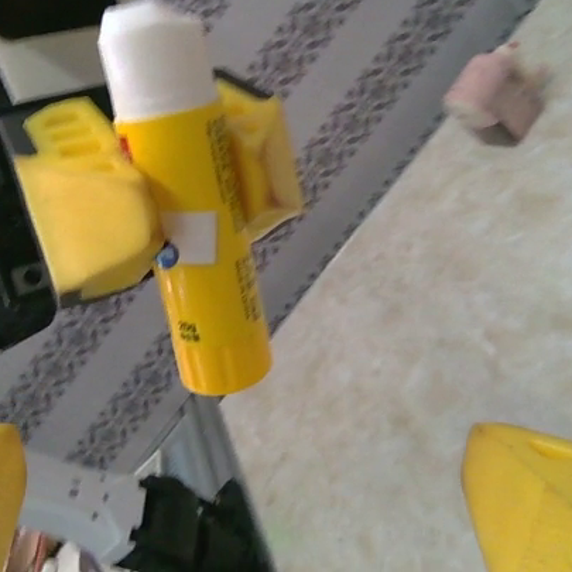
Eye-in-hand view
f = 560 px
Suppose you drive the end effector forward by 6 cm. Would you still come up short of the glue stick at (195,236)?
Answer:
no
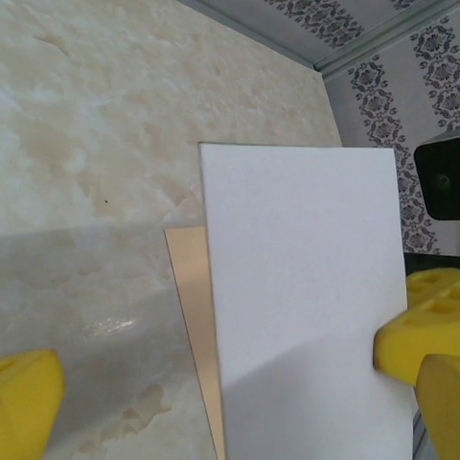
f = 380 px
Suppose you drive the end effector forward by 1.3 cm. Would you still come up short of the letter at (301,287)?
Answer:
yes
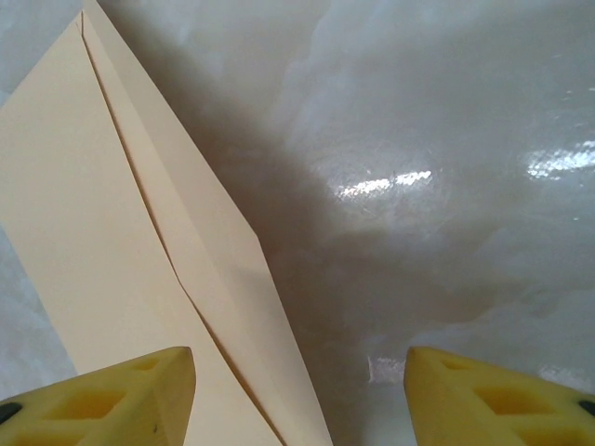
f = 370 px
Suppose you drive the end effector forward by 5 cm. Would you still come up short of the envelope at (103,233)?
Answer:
yes
